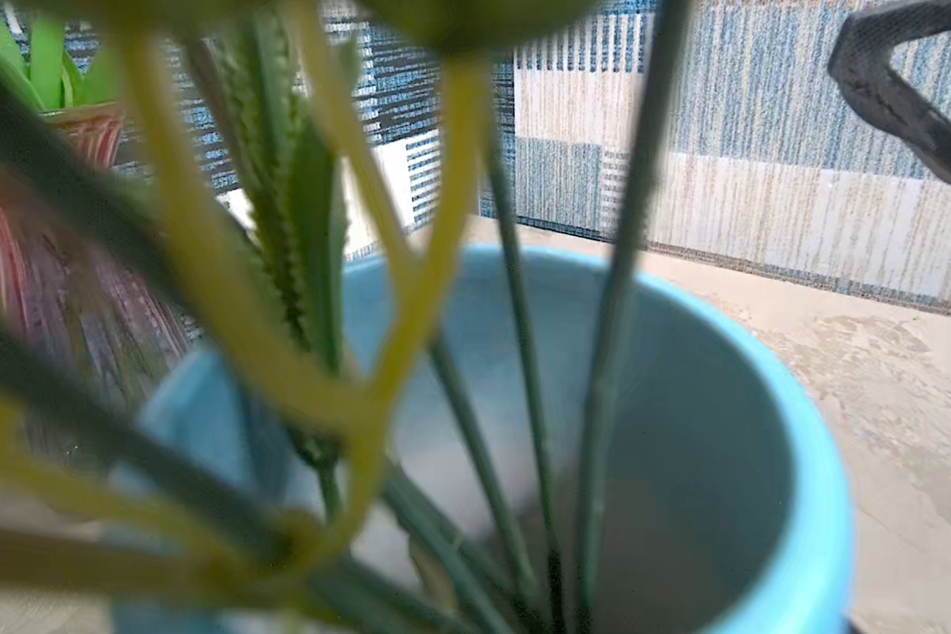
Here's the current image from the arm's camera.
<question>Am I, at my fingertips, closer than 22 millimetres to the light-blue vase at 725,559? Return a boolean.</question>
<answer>false</answer>
